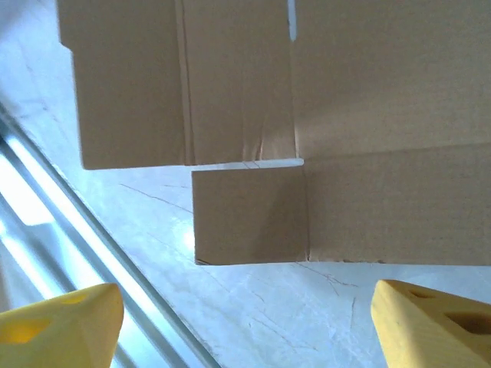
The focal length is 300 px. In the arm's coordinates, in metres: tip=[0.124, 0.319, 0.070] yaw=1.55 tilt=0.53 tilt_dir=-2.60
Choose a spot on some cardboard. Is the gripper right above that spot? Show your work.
Cardboard: at (374, 92)
Going straight down, the gripper lands at: (277, 258)
Gap right in the picture: about 0.042 m
Gap up in the picture: about 0.074 m
Picture right, in the arm's axes = (cos(yaw), sin(yaw)) = (cos(1.55), sin(1.55)) = (0.021, 1.000)
Picture up, in the arm's axes = (-sin(yaw), cos(yaw)) = (-1.000, 0.021)
Move = gap right * picture right + gap up * picture up = 0.042 * (0.021, 1.000) + 0.074 * (-1.000, 0.021) = (-0.073, 0.044) m
New position = tip + move = (0.124, 0.319) + (-0.073, 0.044) = (0.051, 0.363) m
Distance to move = sqrt((-0.073)^2 + 0.044^2) = 0.085 m
Lined up (within 0.02 m)? 0.085 >= 0.02, so no
